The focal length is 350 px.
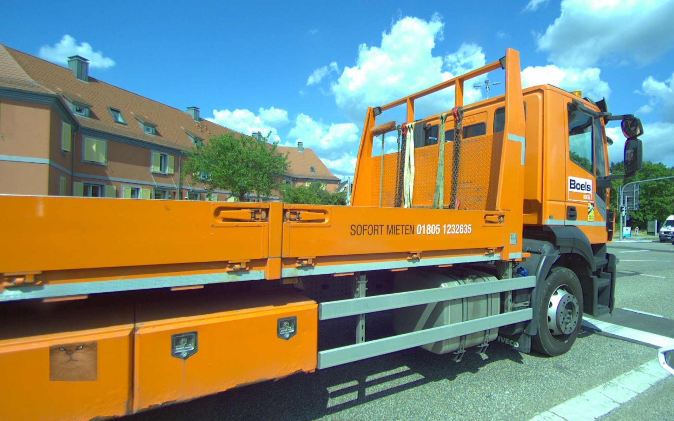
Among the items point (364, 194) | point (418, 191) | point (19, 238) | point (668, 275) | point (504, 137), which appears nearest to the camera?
point (19, 238)

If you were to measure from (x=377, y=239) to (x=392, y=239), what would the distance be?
0.13 meters

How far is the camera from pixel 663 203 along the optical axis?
61130 mm

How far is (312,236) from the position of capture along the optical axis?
2033 mm

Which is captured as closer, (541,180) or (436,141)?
(541,180)

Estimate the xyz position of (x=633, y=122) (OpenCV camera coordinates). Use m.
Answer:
(3.41, -1.01, 4.02)

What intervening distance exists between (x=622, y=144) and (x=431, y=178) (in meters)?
2.28

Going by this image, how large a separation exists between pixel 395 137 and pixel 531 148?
1.64m

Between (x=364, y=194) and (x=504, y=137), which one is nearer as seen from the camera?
(x=504, y=137)

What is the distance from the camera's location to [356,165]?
5.21 metres

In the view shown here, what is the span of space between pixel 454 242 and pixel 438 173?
4.95 feet

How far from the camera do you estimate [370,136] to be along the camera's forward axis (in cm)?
517

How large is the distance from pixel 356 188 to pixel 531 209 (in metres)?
2.37

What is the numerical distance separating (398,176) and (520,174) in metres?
1.46

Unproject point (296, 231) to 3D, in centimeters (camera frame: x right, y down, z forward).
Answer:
(-25, 10, 196)

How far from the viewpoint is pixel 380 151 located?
4.89 meters

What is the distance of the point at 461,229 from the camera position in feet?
9.00

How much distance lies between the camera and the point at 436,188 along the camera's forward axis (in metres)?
4.02

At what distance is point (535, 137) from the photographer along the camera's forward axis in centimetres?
360

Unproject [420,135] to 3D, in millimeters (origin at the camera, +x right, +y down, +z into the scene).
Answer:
(1302, -1195, 5544)

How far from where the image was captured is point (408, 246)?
96.9 inches

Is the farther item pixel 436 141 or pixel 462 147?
pixel 436 141

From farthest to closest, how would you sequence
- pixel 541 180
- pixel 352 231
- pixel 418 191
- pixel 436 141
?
pixel 436 141 → pixel 418 191 → pixel 541 180 → pixel 352 231
